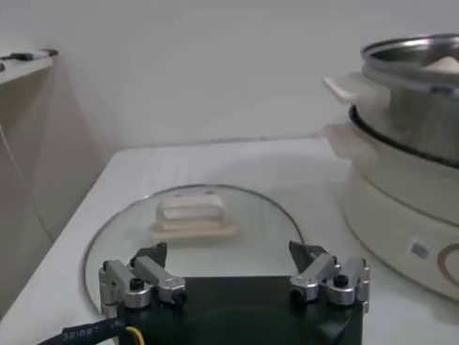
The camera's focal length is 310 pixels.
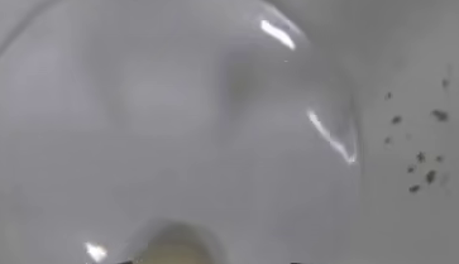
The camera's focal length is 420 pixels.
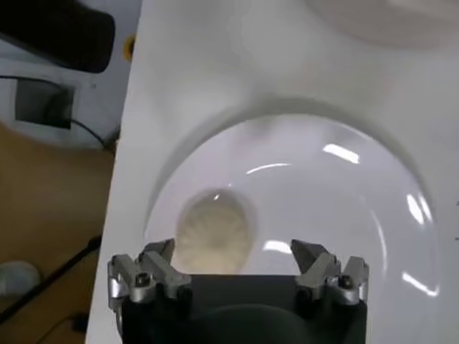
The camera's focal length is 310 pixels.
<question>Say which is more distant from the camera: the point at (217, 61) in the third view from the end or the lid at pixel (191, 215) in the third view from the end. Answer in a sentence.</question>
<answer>The point at (217, 61) in the third view from the end is more distant.</answer>
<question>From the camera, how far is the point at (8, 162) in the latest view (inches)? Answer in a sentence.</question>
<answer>The point at (8, 162) in the latest view sits about 41.8 in away.</answer>
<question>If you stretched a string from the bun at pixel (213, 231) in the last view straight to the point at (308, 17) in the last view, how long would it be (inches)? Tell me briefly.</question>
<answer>Around 10.4 in, point to point.</answer>
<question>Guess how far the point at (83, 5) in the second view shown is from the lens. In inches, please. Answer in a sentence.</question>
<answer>The depth is 12.8 in.</answer>
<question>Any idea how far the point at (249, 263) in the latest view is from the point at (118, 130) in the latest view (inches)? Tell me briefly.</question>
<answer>27.1 in</answer>
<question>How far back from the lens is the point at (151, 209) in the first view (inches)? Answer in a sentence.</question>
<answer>It's 18.7 in away.</answer>
